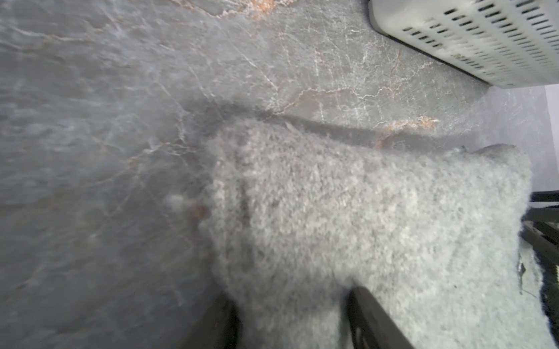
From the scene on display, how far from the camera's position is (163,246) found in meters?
0.090

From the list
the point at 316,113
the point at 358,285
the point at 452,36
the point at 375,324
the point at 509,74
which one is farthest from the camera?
the point at 509,74

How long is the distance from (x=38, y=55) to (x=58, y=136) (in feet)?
0.085

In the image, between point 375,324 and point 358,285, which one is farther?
point 358,285

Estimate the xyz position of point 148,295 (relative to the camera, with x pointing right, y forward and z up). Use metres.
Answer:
(-0.048, 0.086, -0.042)

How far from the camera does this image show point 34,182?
2.94 inches

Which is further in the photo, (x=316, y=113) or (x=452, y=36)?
(x=452, y=36)

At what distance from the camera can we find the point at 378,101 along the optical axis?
0.165 meters

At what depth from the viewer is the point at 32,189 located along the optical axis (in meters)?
0.074

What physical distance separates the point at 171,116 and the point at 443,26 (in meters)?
0.187

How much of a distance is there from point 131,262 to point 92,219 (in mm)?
19

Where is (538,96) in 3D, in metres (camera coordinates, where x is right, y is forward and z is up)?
(0.541, 0.439, 0.152)

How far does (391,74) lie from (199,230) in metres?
0.178

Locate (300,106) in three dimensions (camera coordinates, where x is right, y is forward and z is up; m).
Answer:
(0.012, 0.129, 0.037)

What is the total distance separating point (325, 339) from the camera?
87mm

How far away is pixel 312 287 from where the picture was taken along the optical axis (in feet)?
0.291

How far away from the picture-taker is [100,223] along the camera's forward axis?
8.2 cm

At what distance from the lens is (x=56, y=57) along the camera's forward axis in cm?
8.0

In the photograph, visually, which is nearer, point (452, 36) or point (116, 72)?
point (116, 72)

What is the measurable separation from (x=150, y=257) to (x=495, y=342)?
0.205 metres

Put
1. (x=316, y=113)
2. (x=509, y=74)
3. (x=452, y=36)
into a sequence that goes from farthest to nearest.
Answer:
(x=509, y=74)
(x=452, y=36)
(x=316, y=113)

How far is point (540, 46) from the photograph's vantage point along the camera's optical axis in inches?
6.20

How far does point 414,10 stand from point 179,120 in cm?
16.1
